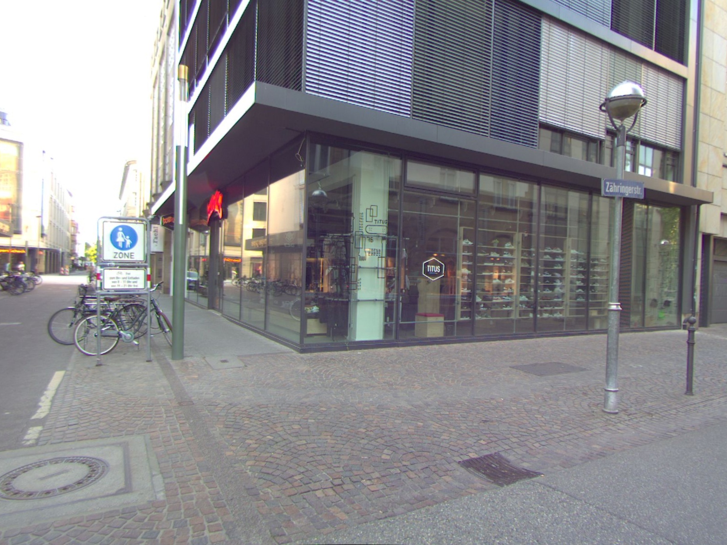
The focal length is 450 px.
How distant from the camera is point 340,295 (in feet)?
29.9

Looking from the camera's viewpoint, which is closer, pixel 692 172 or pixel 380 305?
pixel 380 305

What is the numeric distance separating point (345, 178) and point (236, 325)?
4390mm

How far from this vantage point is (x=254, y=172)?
11774mm

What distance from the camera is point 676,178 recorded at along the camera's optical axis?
1413 centimetres

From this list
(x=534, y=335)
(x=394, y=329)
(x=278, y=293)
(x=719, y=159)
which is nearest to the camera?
(x=394, y=329)

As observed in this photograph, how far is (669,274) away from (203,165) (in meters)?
14.7

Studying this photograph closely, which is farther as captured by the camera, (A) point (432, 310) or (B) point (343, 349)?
(A) point (432, 310)

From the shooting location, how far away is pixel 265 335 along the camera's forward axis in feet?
30.9

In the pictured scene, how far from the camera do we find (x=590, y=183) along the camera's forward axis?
39.5 ft

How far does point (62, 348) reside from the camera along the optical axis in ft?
26.0

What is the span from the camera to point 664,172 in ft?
47.1

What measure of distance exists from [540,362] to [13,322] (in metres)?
13.3

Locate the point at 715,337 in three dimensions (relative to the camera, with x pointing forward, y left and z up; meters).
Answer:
(12.20, -9.43, -1.67)

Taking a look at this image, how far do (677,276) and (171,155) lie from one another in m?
15.2

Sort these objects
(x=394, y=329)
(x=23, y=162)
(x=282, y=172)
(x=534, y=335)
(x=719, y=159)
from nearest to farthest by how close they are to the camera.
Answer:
(x=394, y=329) < (x=534, y=335) < (x=282, y=172) < (x=719, y=159) < (x=23, y=162)

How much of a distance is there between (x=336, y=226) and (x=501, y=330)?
40.6ft

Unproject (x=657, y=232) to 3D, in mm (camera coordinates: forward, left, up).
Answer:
(15133, -9788, 1285)

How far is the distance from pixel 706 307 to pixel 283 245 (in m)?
16.8

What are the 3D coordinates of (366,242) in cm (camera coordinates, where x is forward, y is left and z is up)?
(908, -5, 58)

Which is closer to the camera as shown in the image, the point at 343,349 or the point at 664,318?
the point at 343,349

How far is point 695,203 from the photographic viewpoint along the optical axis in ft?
49.1

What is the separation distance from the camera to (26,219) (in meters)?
57.2
